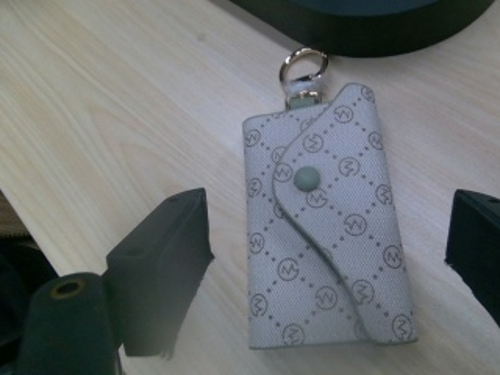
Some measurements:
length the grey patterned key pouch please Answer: about 99 mm
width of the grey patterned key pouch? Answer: about 60 mm
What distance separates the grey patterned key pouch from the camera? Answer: about 128 mm
